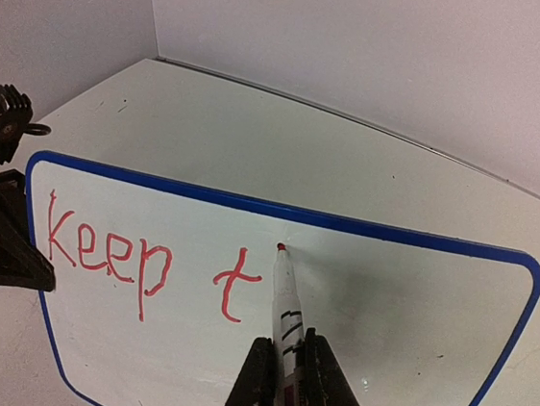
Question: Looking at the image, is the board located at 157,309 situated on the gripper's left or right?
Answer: left

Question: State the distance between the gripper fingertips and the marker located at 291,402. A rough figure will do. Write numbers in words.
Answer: one inch

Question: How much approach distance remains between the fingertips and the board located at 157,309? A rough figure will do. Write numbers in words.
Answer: two inches

